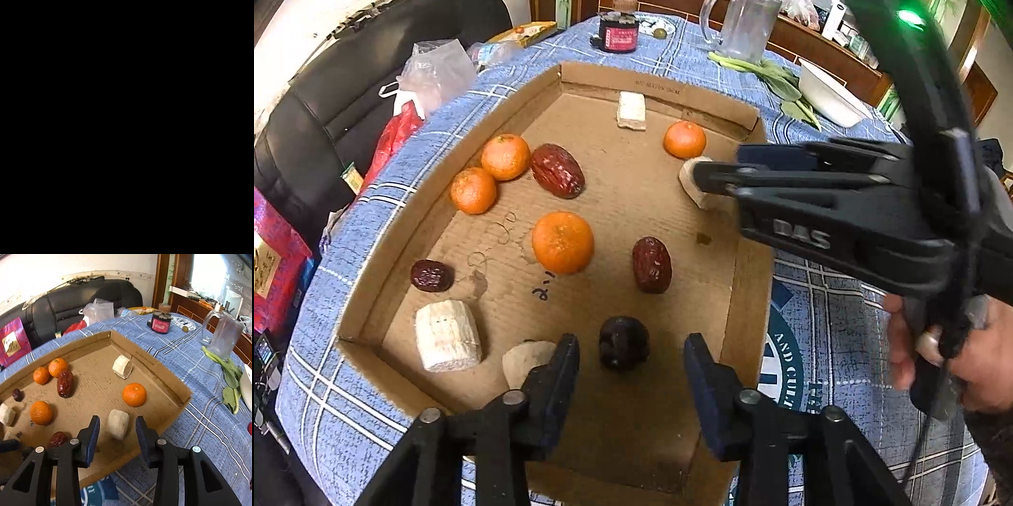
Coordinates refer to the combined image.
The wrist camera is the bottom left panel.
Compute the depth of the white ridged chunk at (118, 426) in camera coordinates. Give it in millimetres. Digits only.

126

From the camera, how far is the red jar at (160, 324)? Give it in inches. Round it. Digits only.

11

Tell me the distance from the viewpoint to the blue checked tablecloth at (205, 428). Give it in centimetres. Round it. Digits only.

15

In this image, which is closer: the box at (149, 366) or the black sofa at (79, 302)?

box

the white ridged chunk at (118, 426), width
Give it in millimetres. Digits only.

26

